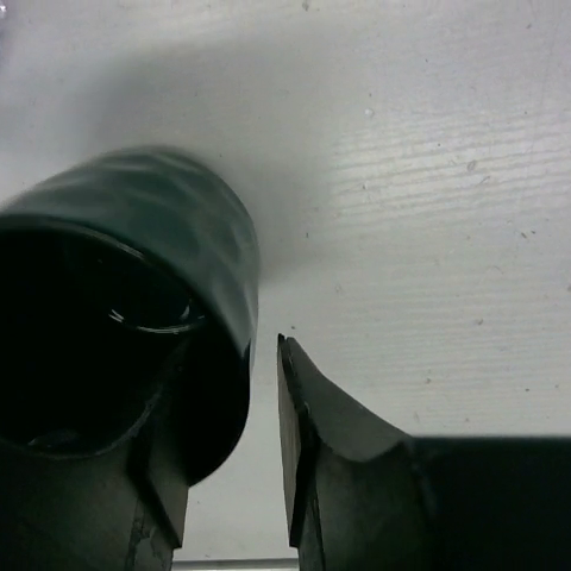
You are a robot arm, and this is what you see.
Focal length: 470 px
The dark teal mug seen at (42, 318) is positioned to the gripper's left.
